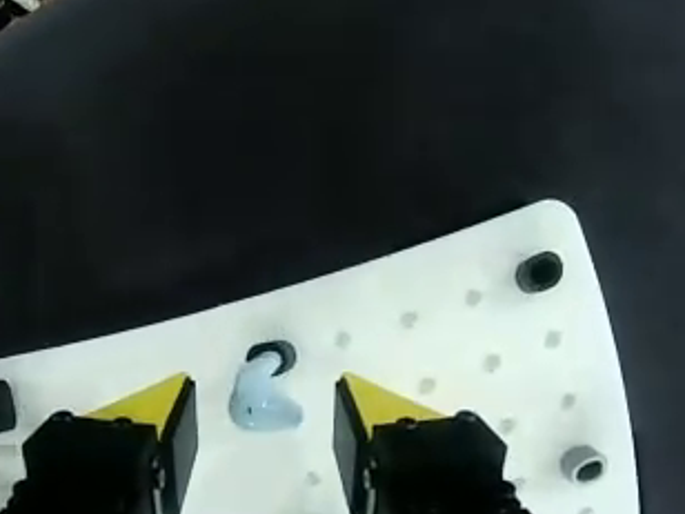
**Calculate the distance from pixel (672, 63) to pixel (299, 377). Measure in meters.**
0.180 meters

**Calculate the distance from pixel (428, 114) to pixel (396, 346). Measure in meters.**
0.075 meters

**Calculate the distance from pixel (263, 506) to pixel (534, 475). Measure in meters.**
0.084 meters

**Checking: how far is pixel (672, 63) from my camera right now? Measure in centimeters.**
14.0 centimeters

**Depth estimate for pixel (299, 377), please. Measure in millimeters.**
138 millimeters

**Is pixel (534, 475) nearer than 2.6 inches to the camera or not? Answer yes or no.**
No

